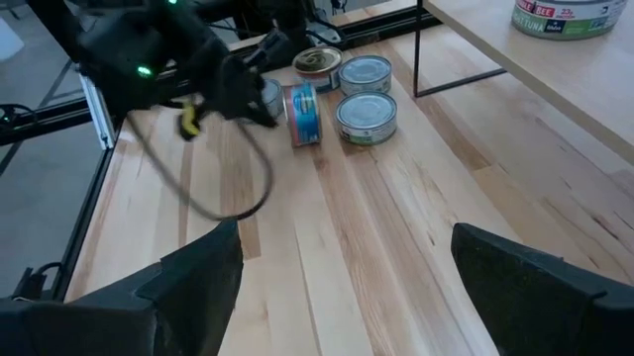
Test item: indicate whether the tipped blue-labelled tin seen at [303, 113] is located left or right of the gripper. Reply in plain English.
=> Measured against the claw, the tipped blue-labelled tin seen at [303, 113] lies left.
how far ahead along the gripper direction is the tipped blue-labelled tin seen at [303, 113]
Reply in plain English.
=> Along where the gripper points, the separation between its tips and the tipped blue-labelled tin seen at [303, 113] is 13.7 in.
